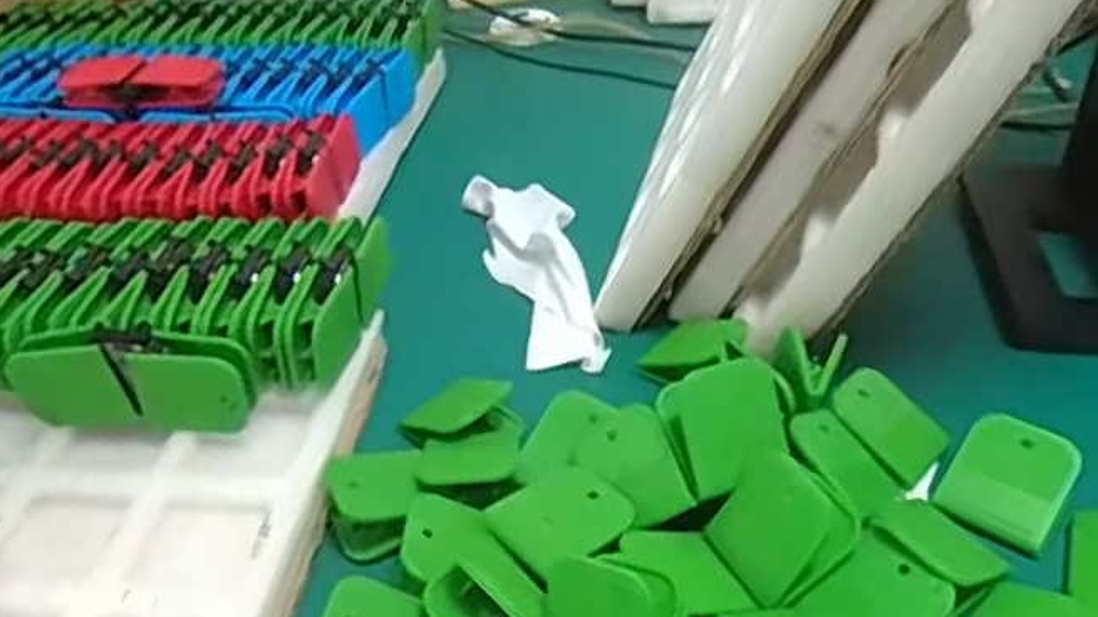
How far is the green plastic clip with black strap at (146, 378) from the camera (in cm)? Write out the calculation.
Edges: (3, 375), (256, 381)
True size ≈ 12.7 cm
Size in pixels = √((256 - 3)² + (381 - 375)²) = 253 px
Focal length ≈ 980 px
Depth = focal length × true size / size in pixels = 980 × 12.7 / 253 = 49.2 cm
